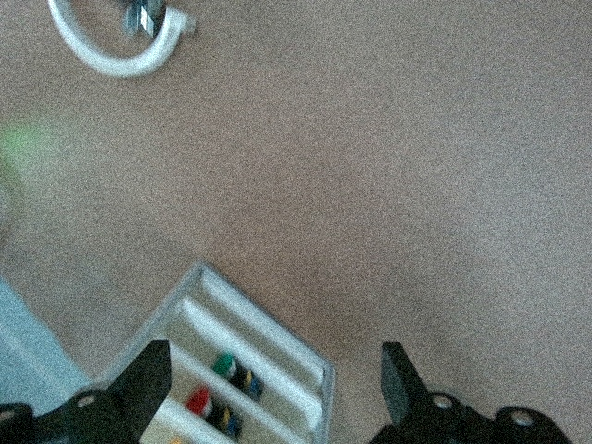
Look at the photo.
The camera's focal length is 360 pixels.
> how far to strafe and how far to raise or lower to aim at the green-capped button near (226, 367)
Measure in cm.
left by 9.0, down by 16.1
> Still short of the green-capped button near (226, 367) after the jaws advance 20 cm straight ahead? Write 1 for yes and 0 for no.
1
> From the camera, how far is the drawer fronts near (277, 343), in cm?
56.5
